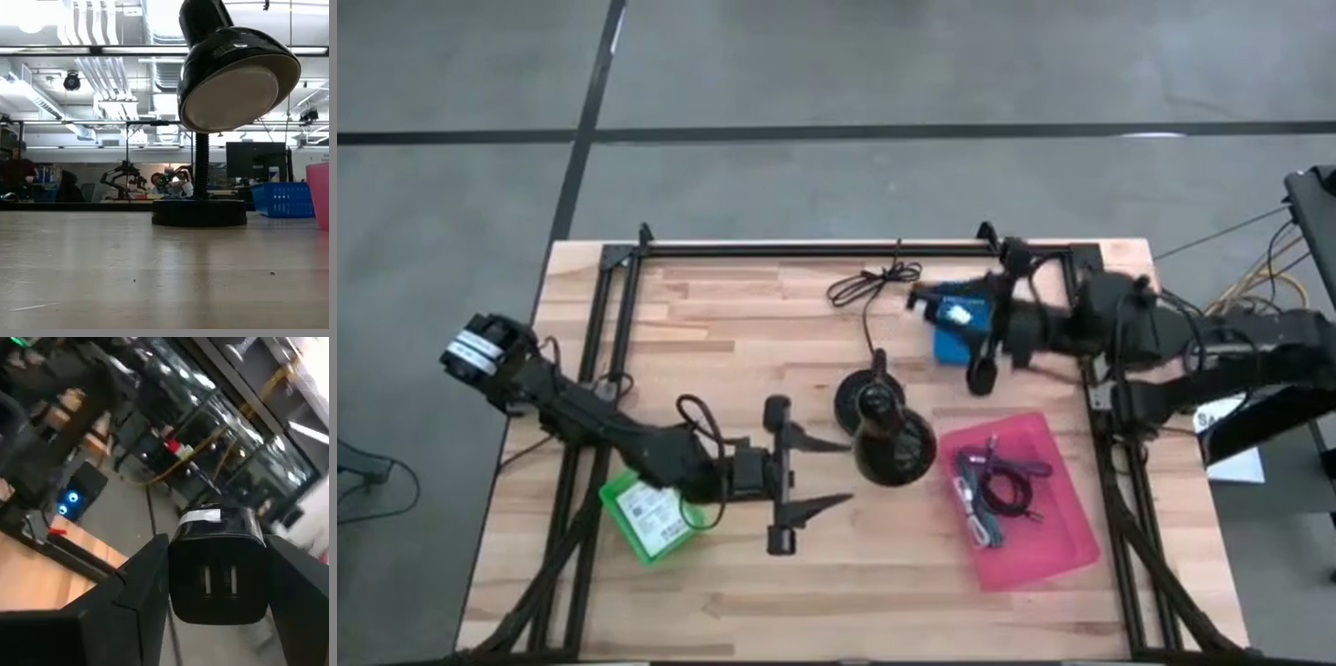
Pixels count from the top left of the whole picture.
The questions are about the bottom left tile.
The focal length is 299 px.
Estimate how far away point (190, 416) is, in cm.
446.4
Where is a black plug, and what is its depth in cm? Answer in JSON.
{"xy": [217, 565], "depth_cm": 9.5}
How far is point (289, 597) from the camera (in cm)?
8.0
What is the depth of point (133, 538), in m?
3.138
